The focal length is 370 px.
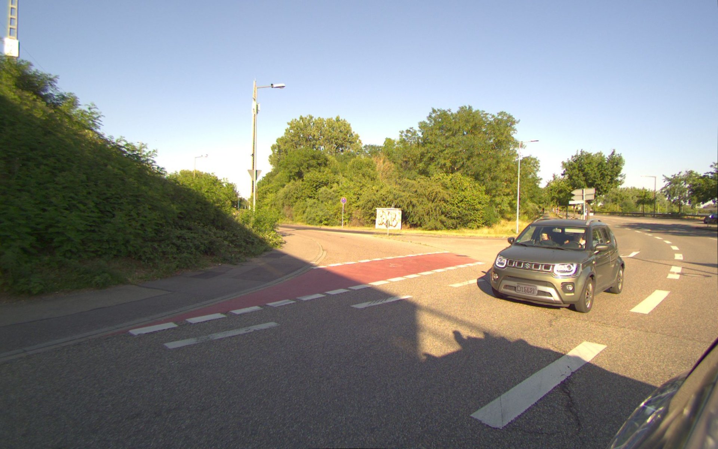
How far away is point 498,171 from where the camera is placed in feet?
133

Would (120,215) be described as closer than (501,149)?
Yes

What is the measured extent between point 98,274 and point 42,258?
0.93 metres

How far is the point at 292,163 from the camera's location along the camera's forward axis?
5034 centimetres

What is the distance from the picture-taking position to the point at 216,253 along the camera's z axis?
35.7 ft

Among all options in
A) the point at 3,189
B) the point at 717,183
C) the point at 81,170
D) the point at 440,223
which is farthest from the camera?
the point at 717,183

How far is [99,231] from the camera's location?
7.70 m

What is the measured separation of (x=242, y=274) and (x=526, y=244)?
6547 millimetres

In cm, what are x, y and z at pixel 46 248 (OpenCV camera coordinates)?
(-607, 54, 733)

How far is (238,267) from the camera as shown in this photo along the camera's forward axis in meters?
9.91

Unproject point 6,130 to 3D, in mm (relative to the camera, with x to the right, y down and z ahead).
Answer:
(-7539, -1886, 8056)

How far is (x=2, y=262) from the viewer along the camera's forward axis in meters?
5.89

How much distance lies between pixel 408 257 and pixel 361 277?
4.51 metres

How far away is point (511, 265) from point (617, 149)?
37341mm

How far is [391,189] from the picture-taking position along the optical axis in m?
39.2

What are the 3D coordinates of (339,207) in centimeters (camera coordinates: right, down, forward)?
(-166, -131, 4111)

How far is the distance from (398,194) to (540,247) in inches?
1166

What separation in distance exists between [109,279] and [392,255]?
9046 millimetres

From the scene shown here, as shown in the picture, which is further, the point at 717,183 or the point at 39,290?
the point at 717,183

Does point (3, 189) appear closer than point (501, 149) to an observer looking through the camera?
Yes

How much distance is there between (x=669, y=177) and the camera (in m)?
72.6

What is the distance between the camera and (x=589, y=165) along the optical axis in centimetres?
3553

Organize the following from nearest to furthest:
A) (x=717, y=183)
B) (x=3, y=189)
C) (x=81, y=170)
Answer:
(x=3, y=189), (x=81, y=170), (x=717, y=183)
